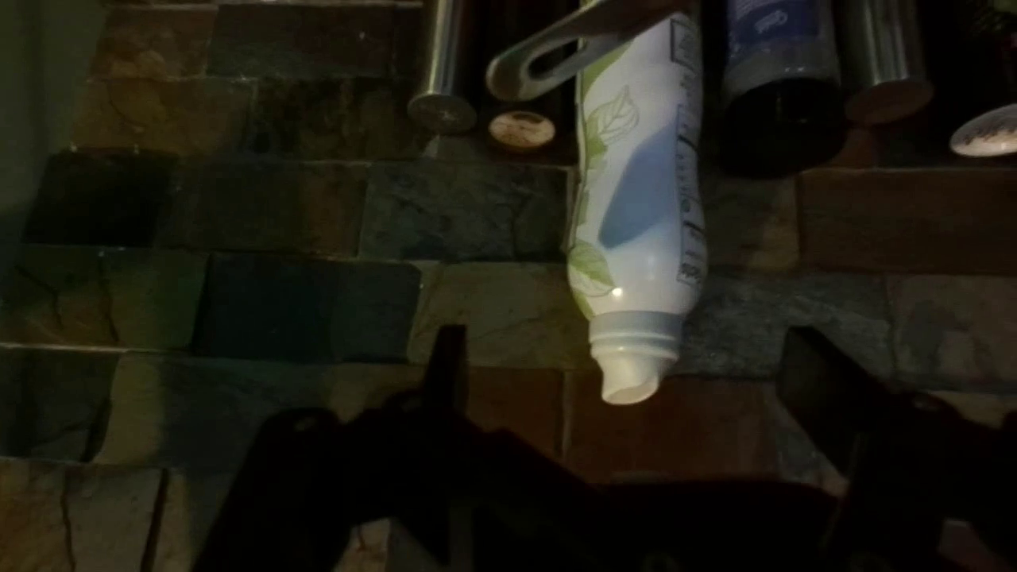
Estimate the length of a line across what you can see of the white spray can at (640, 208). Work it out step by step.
Actual size: about 4.6 cm
Edge pixels: (574, 211), (700, 207)
Apparent size = sqrt((700 - 574)^2 + (211 - 207)^2) = 126 px
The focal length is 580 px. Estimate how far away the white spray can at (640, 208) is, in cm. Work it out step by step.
Depth = focal length * actual size / apparent size = 580 * 4.6 / 126 = 21.2 cm
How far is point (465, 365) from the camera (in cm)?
14.6
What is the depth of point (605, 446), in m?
0.235
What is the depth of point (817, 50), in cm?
22.9
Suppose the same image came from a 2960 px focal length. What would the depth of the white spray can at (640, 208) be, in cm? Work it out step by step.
Depth = focal length * actual size / apparent size = 2960 * 4.6 / 126 = 108.1 cm
